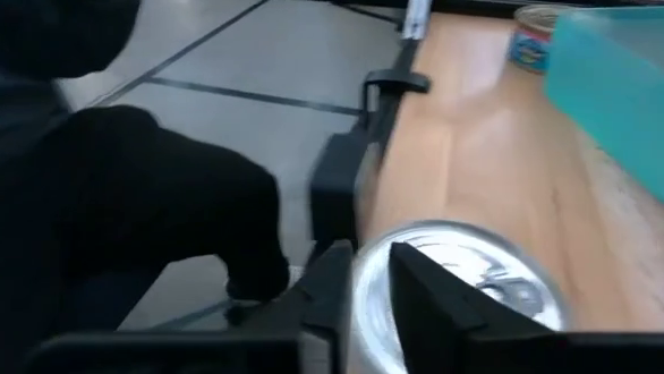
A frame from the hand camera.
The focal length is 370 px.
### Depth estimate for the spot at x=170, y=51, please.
93.0 inches

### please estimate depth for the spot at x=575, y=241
8.2 inches

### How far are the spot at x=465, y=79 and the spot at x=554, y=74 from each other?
3.0 inches

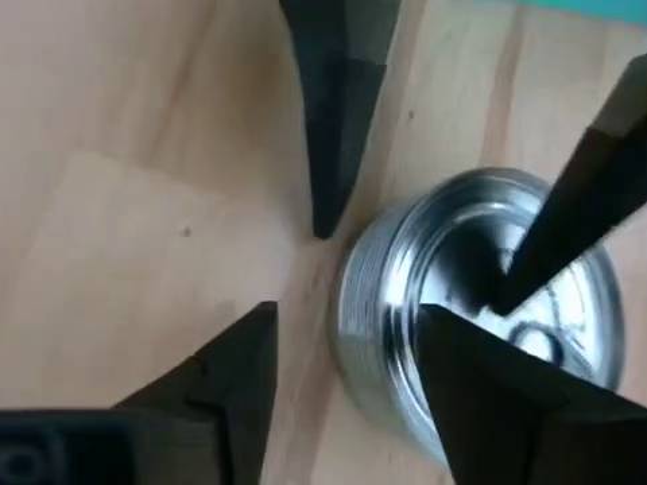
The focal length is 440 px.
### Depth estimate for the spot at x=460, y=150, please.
6.7 inches

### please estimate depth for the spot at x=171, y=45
5.2 inches

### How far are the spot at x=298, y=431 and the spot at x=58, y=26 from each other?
5.4 inches

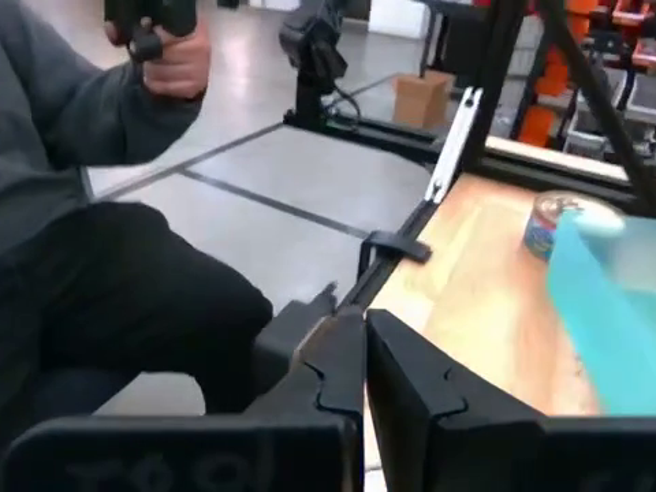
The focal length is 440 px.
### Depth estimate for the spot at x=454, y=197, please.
20.9 inches

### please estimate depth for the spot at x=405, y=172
102.3 inches

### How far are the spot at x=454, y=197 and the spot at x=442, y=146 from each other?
3.9 inches

